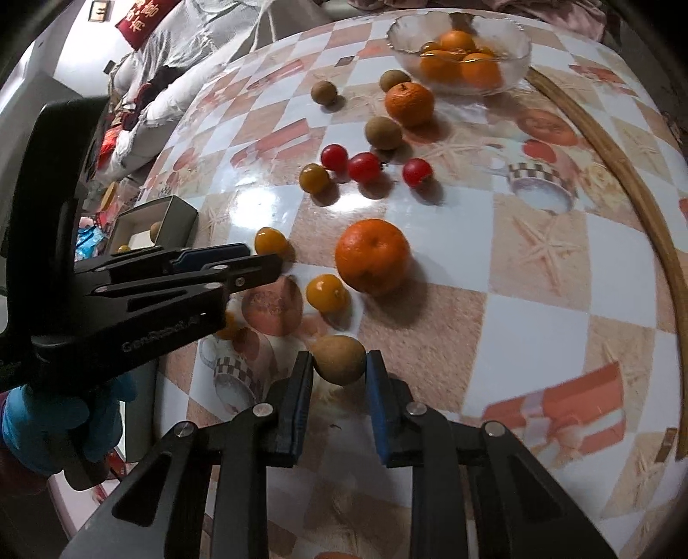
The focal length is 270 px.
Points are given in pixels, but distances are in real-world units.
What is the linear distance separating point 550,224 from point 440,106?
0.124 metres

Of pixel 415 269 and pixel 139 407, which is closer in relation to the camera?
pixel 415 269

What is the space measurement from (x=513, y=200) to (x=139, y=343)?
0.193 metres

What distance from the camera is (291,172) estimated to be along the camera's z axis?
199 millimetres

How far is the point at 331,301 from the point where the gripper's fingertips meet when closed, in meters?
0.035

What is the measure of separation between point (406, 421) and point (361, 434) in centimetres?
6.9

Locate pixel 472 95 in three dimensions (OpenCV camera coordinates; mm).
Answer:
(110, -161, 149)

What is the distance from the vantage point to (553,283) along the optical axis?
0.353 ft

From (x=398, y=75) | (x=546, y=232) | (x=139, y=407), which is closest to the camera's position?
(x=546, y=232)

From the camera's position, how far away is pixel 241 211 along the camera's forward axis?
0.696 feet

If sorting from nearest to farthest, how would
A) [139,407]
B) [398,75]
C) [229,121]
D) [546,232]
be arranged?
[546,232]
[398,75]
[139,407]
[229,121]

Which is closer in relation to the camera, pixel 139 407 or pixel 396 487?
pixel 396 487

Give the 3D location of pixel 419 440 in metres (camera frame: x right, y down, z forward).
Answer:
(0.025, 0.045, 0.068)

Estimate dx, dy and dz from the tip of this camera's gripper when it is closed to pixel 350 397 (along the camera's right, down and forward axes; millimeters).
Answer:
(6, 22, 10)

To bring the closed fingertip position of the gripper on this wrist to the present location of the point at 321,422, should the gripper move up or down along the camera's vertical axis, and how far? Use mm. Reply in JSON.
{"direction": "down", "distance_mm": 39}

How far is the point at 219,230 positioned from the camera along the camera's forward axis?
0.219 m

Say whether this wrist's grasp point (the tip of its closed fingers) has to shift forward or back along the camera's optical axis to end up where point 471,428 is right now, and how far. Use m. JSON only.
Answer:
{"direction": "back", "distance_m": 0.060}

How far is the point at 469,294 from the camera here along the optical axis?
12.7cm

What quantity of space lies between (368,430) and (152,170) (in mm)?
528

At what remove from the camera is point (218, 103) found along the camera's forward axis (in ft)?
1.049

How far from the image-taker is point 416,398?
0.126m

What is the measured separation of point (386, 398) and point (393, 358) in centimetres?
5.3

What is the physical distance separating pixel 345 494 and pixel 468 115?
0.272 meters

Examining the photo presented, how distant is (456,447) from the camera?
59 millimetres

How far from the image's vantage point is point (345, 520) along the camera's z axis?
0.394 ft

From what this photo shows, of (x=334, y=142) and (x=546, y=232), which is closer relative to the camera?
(x=546, y=232)

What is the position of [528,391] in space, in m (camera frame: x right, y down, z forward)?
(0.097, 0.050, 0.102)
